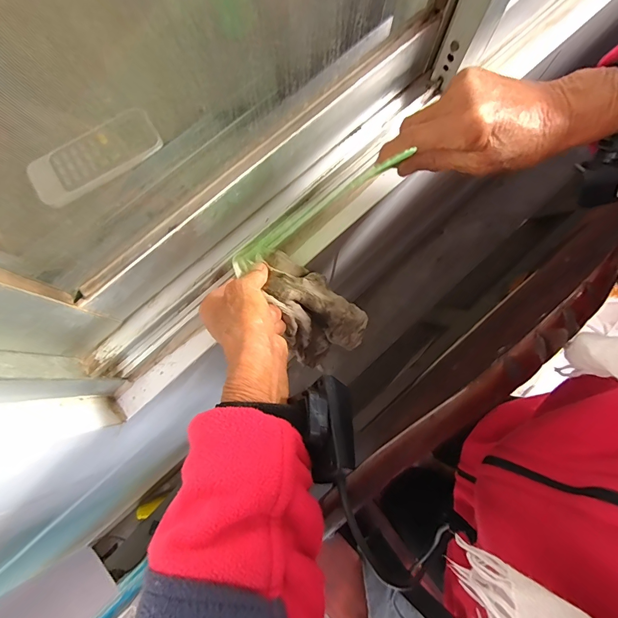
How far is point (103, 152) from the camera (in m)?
0.363
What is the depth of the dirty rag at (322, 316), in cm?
39.9
